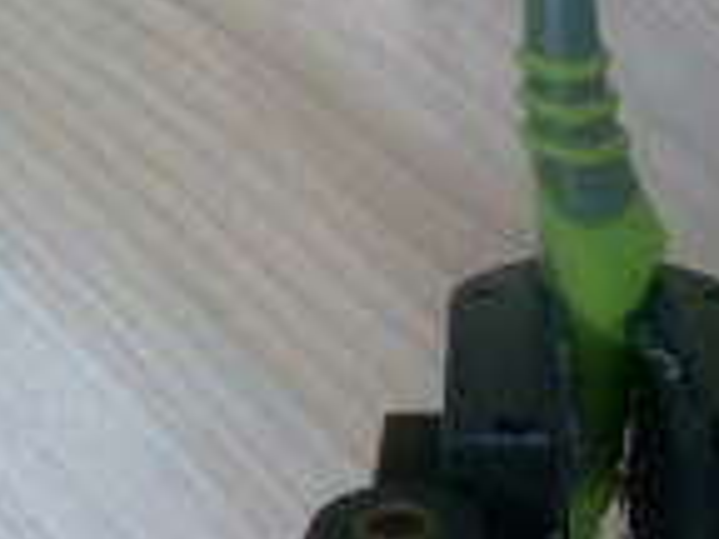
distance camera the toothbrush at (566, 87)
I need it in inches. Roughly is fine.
3

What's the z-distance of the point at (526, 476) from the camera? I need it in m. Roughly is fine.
0.08

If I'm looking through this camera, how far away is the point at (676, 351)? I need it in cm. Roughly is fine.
9

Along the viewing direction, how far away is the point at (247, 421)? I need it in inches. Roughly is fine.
8

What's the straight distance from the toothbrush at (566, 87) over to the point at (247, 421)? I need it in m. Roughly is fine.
0.13

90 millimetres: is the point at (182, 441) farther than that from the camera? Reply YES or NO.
YES

